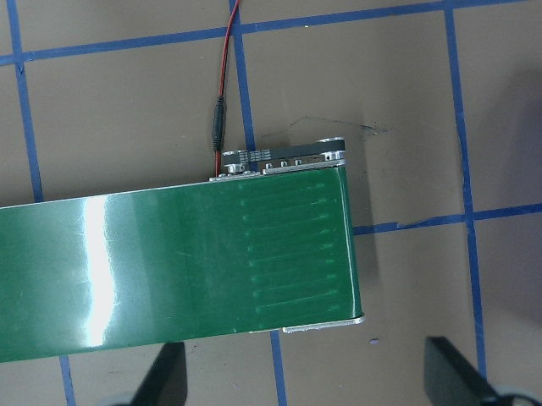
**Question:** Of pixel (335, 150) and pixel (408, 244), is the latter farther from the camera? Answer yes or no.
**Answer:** yes

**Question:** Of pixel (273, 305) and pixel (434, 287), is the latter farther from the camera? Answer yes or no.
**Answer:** yes

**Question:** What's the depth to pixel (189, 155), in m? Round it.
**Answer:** 0.44 m

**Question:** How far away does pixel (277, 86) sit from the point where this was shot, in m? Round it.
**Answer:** 0.44 m

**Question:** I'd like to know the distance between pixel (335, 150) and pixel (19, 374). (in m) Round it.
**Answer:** 0.44 m

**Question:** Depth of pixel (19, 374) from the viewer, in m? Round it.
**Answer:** 0.45 m

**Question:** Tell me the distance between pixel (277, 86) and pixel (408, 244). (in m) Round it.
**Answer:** 0.23 m

